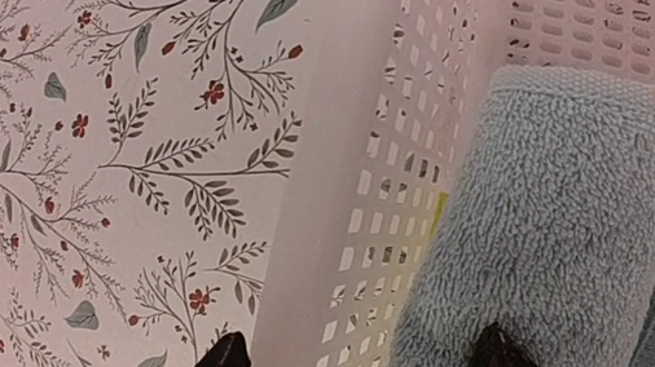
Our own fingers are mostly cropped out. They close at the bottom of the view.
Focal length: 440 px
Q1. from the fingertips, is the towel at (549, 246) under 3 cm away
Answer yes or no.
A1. No.

